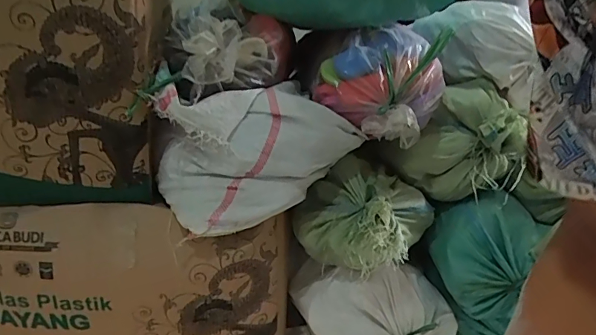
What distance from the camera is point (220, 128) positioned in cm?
81.1

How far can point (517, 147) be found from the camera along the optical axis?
0.905 m

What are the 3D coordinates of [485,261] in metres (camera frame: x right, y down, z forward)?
(0.421, 0.211, 1.011)

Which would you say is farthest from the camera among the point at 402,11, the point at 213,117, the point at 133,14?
the point at 402,11

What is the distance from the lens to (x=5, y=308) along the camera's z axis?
2.963ft

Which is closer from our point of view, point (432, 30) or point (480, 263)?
point (480, 263)

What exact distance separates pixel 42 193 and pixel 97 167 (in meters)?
0.121

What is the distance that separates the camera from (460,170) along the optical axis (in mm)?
1031

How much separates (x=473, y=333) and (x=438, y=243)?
29.0cm

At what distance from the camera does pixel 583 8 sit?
250 mm

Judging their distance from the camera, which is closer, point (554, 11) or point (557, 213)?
point (554, 11)

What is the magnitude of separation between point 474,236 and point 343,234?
30.2cm

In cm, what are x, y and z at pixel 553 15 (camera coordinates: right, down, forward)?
(14.9, -8.8, 26.1)

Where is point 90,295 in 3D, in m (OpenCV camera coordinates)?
(-0.414, 0.255, 0.898)

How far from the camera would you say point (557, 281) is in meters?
0.362

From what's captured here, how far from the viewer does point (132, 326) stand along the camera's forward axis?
0.947 m

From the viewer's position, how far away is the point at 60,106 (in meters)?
0.771

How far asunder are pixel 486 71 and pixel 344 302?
0.652 meters

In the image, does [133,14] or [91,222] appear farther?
[91,222]

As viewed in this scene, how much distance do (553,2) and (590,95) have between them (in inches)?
3.00

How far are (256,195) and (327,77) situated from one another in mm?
279

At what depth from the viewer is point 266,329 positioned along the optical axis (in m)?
1.061

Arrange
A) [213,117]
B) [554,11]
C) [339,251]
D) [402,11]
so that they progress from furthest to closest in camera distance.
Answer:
1. [339,251]
2. [402,11]
3. [213,117]
4. [554,11]
